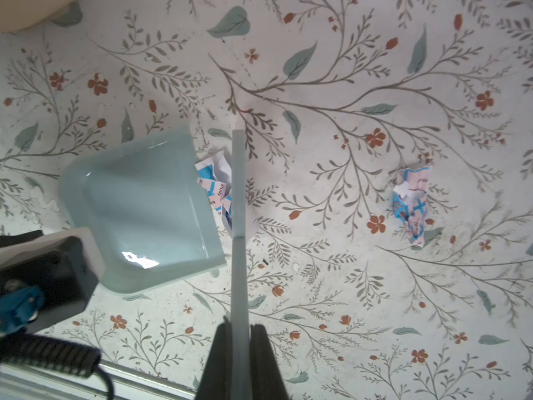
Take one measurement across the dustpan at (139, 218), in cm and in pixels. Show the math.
Actual span: about 13.3 cm
Opposite edges: (118, 146), (159, 285)
Apparent span = sqrt((159 - 118)^2 + (285 - 146)^2) = 145 px
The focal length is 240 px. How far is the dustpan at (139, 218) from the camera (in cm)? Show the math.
Distance = focal length * actual span / apparent span = 240 * 13.3 / 145 = 22.0 cm
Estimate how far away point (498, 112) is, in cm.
19.9
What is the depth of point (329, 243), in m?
0.23
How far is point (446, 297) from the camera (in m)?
0.24
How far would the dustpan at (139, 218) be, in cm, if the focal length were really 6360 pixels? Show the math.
Distance = focal length * actual span / apparent span = 6360 * 13.3 / 145 = 583.4 cm
